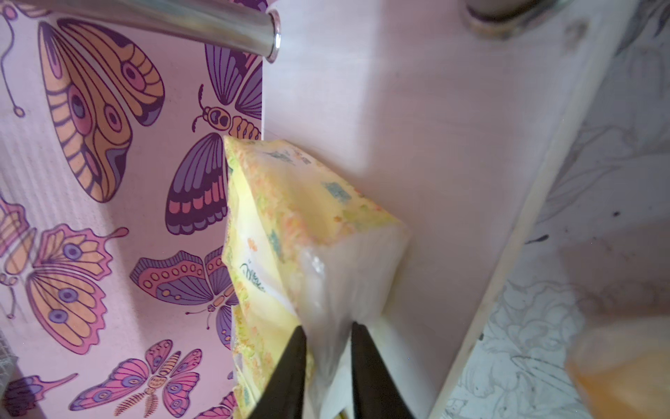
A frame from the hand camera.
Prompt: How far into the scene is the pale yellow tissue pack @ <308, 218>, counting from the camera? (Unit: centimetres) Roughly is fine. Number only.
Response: 8

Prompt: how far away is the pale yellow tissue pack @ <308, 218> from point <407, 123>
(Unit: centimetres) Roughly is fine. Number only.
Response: 5

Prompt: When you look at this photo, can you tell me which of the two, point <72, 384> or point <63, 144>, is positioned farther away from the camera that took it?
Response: point <72, 384>

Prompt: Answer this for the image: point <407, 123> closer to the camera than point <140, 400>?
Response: Yes.

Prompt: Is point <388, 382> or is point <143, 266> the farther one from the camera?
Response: point <143, 266>

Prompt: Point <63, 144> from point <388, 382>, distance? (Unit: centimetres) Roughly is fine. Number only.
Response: 41

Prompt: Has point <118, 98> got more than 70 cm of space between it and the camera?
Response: No.

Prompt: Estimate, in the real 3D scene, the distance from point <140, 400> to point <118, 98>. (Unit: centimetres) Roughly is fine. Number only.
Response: 56

